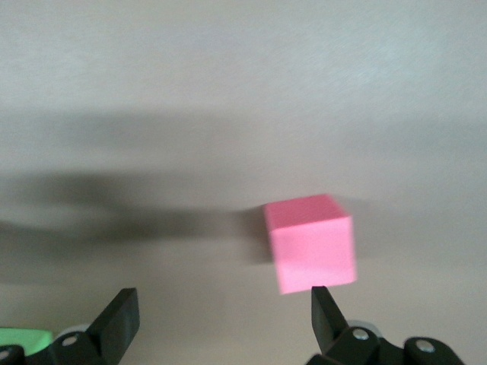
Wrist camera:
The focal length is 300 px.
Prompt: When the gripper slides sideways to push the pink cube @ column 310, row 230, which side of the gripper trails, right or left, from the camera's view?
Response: Left.

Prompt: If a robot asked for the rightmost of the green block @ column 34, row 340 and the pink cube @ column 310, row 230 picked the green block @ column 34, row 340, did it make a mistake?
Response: Yes.

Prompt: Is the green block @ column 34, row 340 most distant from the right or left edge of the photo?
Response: Right.

